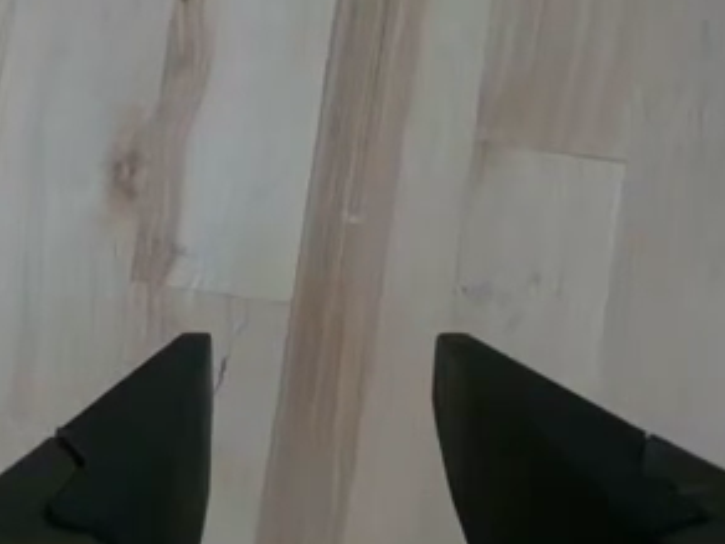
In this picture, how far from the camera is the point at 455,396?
Estimated at 4.0 inches.
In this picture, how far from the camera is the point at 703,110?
Estimated at 10.1 inches.
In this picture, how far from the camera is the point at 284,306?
Estimated at 9.2 inches.
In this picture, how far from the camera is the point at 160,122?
Estimated at 8.9 inches.
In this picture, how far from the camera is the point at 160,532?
Estimated at 2.9 inches.
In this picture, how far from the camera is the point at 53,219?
Estimated at 8.7 inches.
